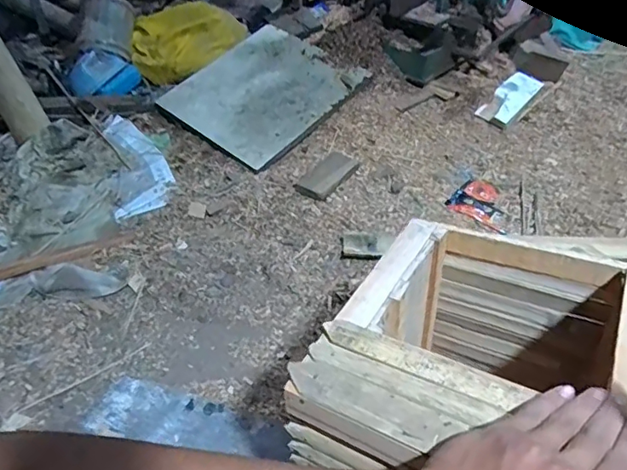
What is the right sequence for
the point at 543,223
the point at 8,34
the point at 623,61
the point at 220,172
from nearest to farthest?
the point at 543,223, the point at 220,172, the point at 8,34, the point at 623,61

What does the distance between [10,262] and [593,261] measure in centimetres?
91.3

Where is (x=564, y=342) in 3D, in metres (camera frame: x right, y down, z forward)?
(0.267, 0.115, 0.553)

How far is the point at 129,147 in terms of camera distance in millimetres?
1174

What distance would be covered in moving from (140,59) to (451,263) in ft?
3.74

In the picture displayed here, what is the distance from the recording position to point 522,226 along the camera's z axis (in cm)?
101.5

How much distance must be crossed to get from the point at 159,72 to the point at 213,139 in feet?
1.12

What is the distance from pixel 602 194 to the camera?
108.3 cm

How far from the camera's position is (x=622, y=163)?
1.17 metres

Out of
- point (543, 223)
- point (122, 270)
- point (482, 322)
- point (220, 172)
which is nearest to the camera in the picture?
point (482, 322)

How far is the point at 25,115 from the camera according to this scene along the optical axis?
3.512 feet

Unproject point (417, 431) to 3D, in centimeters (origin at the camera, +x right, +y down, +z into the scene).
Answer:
(6.9, 13.0, 34.3)

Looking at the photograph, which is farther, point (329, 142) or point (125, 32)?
point (125, 32)

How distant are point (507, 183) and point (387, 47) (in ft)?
1.58

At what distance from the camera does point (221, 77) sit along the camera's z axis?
1325 millimetres

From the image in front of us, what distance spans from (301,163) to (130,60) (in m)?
0.61

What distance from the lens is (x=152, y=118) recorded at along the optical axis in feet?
4.16

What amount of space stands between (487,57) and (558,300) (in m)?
1.00

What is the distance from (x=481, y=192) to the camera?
1.10m

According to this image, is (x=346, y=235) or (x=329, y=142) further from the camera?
(x=329, y=142)

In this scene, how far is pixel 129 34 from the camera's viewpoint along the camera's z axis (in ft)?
4.68

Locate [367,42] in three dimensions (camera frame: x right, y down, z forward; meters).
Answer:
(0.139, -0.496, 1.336)
